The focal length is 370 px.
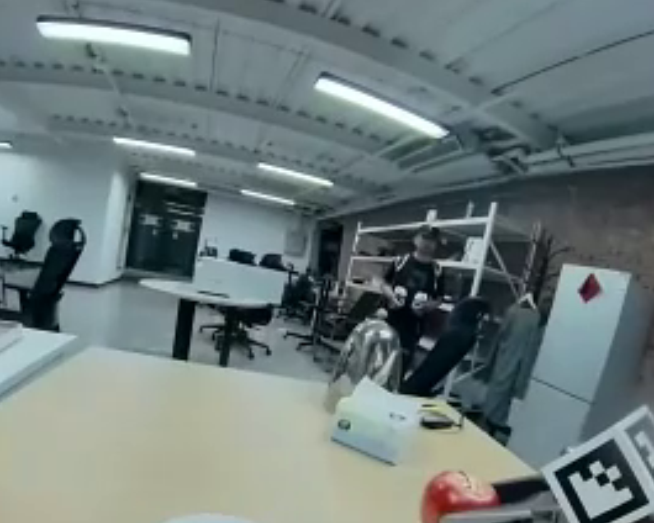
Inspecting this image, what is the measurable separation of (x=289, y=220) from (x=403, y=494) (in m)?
5.293

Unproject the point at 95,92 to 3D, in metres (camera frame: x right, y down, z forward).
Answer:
(-2.726, -2.194, 4.097)

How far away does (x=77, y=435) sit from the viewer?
41.7cm

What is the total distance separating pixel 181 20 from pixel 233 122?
211.2 cm

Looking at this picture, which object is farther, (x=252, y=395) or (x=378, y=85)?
(x=378, y=85)

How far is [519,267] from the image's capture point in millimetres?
3596

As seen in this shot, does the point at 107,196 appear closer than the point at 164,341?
No

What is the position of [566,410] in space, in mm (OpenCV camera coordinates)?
(1606, 900, 2110)

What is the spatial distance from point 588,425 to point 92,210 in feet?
20.937

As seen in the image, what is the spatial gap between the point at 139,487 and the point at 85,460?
0.300 ft

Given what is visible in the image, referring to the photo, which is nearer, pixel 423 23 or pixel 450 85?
pixel 423 23

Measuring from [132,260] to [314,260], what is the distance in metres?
2.636

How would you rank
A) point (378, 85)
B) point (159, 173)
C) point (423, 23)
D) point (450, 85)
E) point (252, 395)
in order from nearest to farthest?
point (252, 395)
point (423, 23)
point (450, 85)
point (378, 85)
point (159, 173)

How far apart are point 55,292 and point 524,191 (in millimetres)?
4137

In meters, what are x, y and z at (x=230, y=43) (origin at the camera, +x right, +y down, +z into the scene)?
(-0.790, -1.928, 3.127)

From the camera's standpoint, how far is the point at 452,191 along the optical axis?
4784mm

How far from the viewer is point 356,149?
15.397 ft

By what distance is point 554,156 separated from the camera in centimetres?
301.2

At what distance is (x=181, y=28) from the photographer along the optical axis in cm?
290.4

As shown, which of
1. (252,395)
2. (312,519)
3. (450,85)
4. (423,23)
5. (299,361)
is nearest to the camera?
(312,519)

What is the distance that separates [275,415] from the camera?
661 mm

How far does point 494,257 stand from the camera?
3650mm

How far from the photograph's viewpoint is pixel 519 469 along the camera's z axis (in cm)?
63.0
